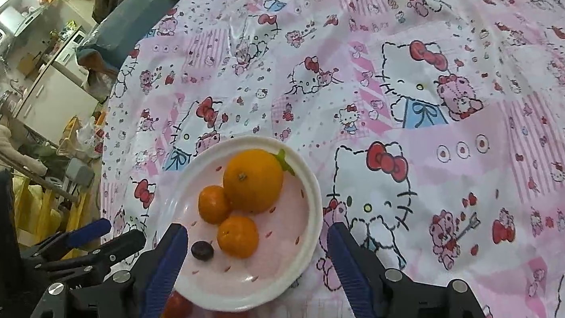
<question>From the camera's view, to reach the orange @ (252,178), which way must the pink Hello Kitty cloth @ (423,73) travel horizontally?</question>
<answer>left</answer>
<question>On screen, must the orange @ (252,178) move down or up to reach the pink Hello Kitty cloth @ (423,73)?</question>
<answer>up</answer>
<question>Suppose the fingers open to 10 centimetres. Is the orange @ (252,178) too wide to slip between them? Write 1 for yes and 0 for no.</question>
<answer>0</answer>
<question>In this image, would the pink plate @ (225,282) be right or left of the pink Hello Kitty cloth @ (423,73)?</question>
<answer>left</answer>
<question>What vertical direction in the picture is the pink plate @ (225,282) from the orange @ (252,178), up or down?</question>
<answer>down</answer>
